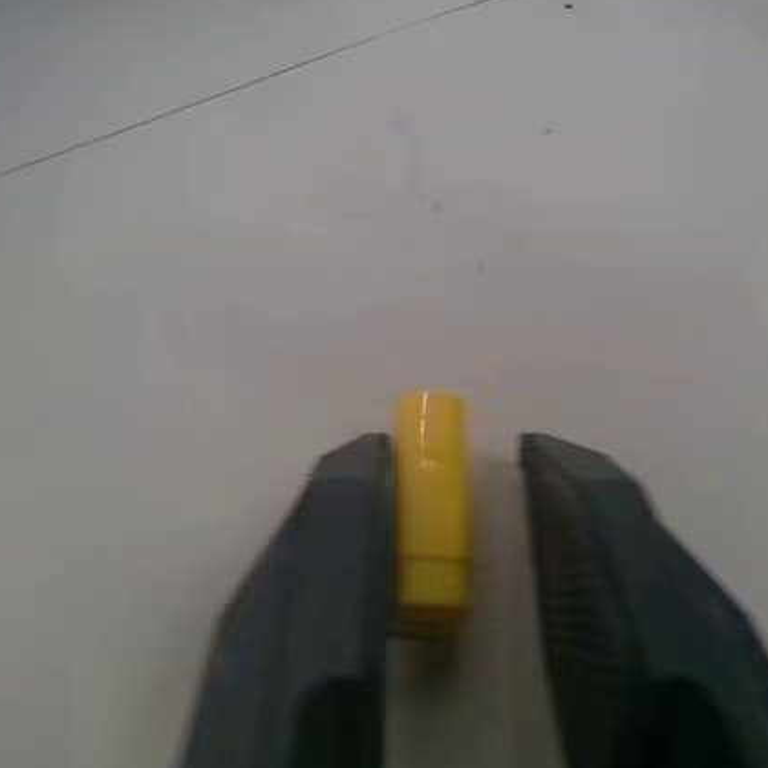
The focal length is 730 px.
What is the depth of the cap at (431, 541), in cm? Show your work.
Actual size ≈ 3.2 cm
Edges: (428, 391), (434, 634)
Size in the image = sqrt((434 - 428)^2 + (634 - 391)^2) = 243 px
Depth = focal length * actual size / size in the image = 730 * 3.2 / 243 = 9.6 cm
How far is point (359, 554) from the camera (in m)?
0.07
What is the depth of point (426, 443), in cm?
9.3
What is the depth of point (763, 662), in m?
0.07
